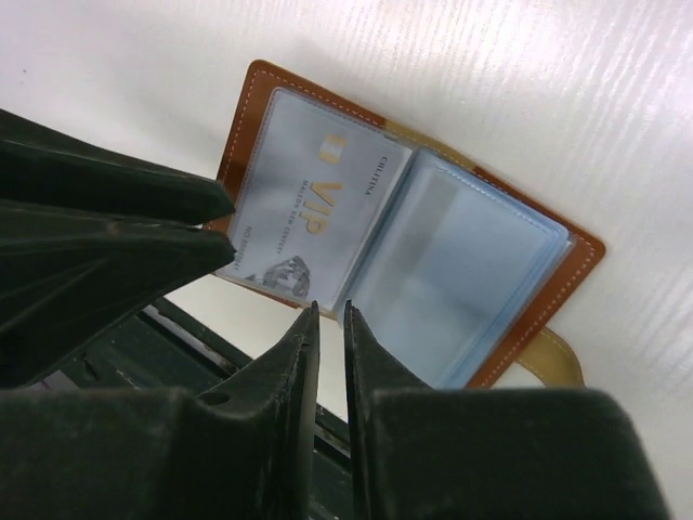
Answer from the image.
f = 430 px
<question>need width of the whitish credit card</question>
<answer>5.8 cm</answer>
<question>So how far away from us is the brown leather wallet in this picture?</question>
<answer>16.3 cm</answer>
